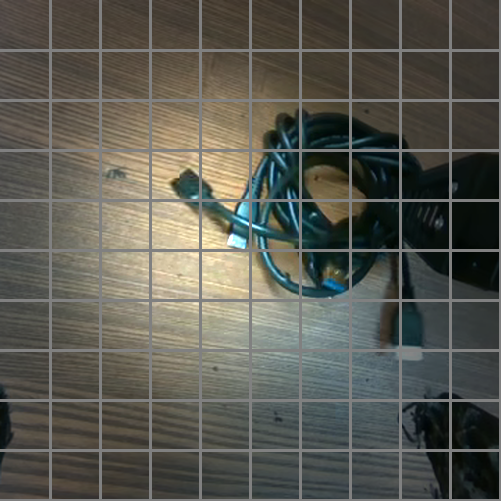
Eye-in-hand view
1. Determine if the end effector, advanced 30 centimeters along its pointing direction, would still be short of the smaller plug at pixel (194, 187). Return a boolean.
False
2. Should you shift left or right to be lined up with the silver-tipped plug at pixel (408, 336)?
Right
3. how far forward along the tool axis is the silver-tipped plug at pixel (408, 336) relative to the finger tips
Approx. 19.2 centimeters
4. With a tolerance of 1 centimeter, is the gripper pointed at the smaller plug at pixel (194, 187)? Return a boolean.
False
